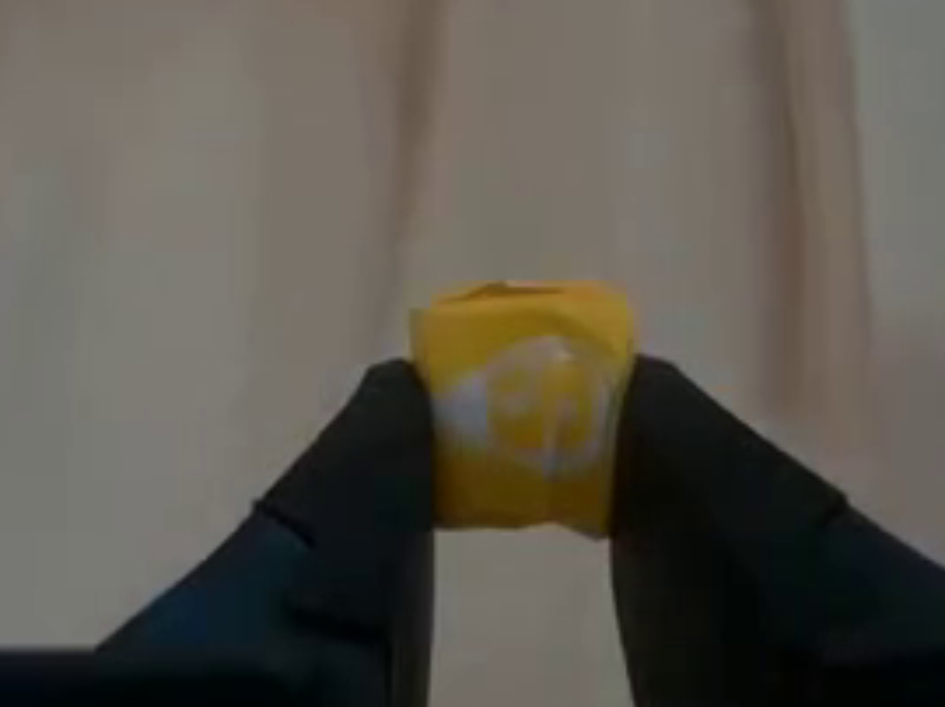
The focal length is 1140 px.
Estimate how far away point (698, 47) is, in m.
0.254
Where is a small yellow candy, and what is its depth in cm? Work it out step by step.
Location: (523, 411)
Endpoints: (523, 285), (523, 526)
Size in pixels = 526 - 285 = 241 px
True size: about 2.1 cm
Depth = focal length * true size / size in pixels = 1140 * 2.1 / 241 = 9.9 cm
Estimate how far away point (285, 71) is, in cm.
25.4
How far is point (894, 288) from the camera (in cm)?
22.3
